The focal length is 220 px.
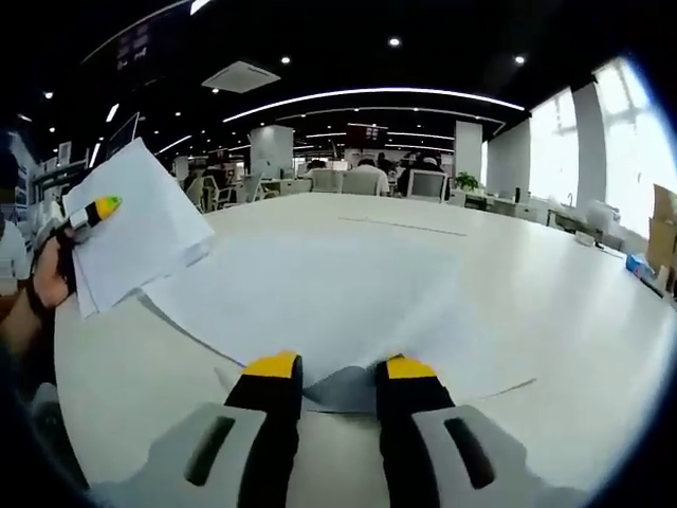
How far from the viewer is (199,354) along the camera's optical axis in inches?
4.68

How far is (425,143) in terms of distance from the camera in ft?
16.97

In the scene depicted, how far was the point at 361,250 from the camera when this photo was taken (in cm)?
31.0

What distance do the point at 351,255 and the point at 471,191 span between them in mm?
3464

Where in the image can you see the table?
[550,306]

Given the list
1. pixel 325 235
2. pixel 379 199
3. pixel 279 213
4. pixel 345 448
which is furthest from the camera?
pixel 379 199

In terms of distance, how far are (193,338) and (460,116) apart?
6179mm

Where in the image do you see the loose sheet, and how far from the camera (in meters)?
(318, 302), 0.186 meters

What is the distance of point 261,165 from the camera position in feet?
16.82

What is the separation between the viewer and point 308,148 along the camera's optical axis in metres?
5.18

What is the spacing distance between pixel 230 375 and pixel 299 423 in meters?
0.05

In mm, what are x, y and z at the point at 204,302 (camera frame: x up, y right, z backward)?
(-41, -122, -174)

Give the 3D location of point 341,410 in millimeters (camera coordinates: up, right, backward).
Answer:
(-78, 1, -95)

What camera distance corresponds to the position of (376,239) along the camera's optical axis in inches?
14.39

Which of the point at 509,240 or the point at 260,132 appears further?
the point at 260,132

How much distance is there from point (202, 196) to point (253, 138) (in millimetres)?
3553

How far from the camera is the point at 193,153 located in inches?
187.78

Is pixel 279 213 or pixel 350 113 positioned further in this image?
pixel 350 113

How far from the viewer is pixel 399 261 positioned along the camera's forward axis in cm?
27.4
